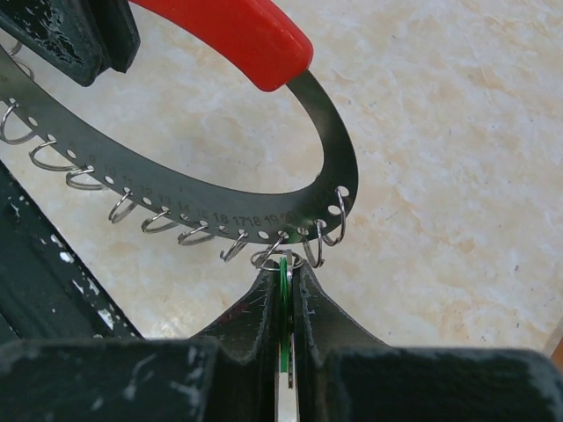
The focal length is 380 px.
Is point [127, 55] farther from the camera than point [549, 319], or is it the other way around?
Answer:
Point [549, 319]
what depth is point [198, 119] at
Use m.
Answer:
Approximately 0.368m
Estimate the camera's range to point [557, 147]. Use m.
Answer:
Approximately 0.421m
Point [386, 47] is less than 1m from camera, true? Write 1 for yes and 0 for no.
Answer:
1
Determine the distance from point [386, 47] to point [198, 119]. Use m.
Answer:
Approximately 0.229m
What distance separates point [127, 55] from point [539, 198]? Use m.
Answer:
Approximately 0.435m
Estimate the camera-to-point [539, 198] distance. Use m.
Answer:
Approximately 0.398m
